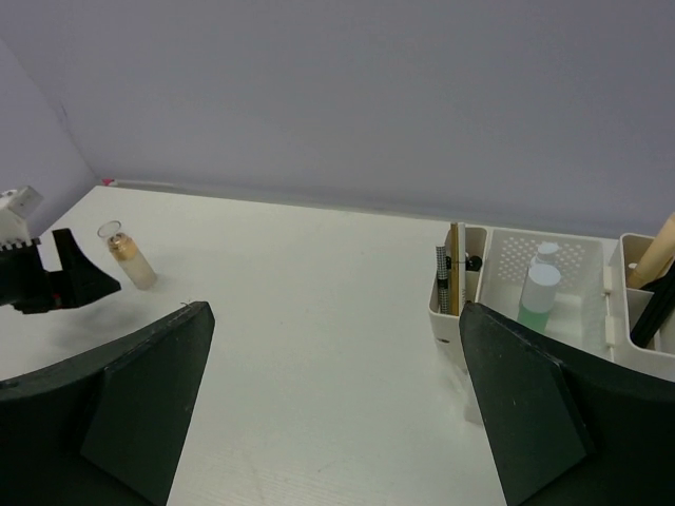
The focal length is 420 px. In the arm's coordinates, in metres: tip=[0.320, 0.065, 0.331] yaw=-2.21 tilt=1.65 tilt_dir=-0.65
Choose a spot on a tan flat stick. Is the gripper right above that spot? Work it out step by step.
Tan flat stick: pixel (456, 264)
Where the gripper would land: below the picture
Gap right in the picture ≈ 0.089 m
Gap up in the picture ≈ 0.200 m
Picture right, in the arm's axes = (cos(yaw), sin(yaw)) = (cos(-2.21), sin(-2.21)) = (-0.597, -0.803)
Picture up, in the arm's axes = (-sin(yaw), cos(yaw)) = (0.803, -0.597)
Move = gap right * picture right + gap up * picture up = 0.089 * (-0.597, -0.803) + 0.200 * (0.803, -0.597) = (0.107, -0.191) m
Target = tip + move = (0.320, 0.065) + (0.107, -0.191) = (0.427, -0.126) m
Length of the move = sqrt(0.107^2 + (-0.191)^2) = 0.219 m
Lined up (within 0.02 m)? 0.219 >= 0.02, so no
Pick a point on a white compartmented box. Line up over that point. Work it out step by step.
White compartmented box: pixel (515, 249)
Where the gripper would land: below the picture
Gap right in the picture ≈ 0.178 m
Gap up in the picture ≈ 0.274 m
Picture right, in the arm's axes = (cos(yaw), sin(yaw)) = (cos(-2.21), sin(-2.21)) = (-0.597, -0.803)
Picture up, in the arm's axes = (-sin(yaw), cos(yaw)) = (0.803, -0.597)
Move = gap right * picture right + gap up * picture up = 0.178 * (-0.597, -0.803) + 0.274 * (0.803, -0.597) = (0.114, -0.307) m
Target = tip + move = (0.320, 0.065) + (0.114, -0.307) = (0.434, -0.242) m
Length of the move = sqrt(0.114^2 + (-0.307)^2) = 0.327 m
Lined up to begin with (within 0.02 m)? 0.327 >= 0.02, so no
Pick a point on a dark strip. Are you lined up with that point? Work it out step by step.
Dark strip: pixel (442, 283)
Where the gripper would land: below the picture
Gap right in the picture ≈ 0.073 m
Gap up in the picture ≈ 0.188 m
Picture right, in the arm's axes = (cos(yaw), sin(yaw)) = (cos(-2.21), sin(-2.21)) = (-0.597, -0.803)
Picture up, in the arm's axes = (-sin(yaw), cos(yaw)) = (0.803, -0.597)
Move = gap right * picture right + gap up * picture up = 0.073 * (-0.597, -0.803) + 0.188 * (0.803, -0.597) = (0.107, -0.171) m
Target = tip + move = (0.320, 0.065) + (0.107, -0.171) = (0.427, -0.106) m
Length of the move = sqrt(0.107^2 + (-0.171)^2) = 0.202 m
Lined up (within 0.02 m)? 0.202 >= 0.02, so no
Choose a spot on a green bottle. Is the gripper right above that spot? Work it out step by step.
Green bottle: pixel (536, 300)
Where the gripper would land: below the picture
Gap right in the picture ≈ 0.170 m
Gap up in the picture ≈ 0.181 m
Picture right, in the arm's axes = (cos(yaw), sin(yaw)) = (cos(-2.21), sin(-2.21)) = (-0.597, -0.803)
Picture up, in the arm's axes = (-sin(yaw), cos(yaw)) = (0.803, -0.597)
Move = gap right * picture right + gap up * picture up = 0.170 * (-0.597, -0.803) + 0.181 * (0.803, -0.597) = (0.044, -0.245) m
Target = tip + move = (0.320, 0.065) + (0.044, -0.245) = (0.364, -0.180) m
Length of the move = sqrt(0.044^2 + (-0.245)^2) = 0.249 m
Lined up (within 0.02 m)? 0.249 >= 0.02, so no
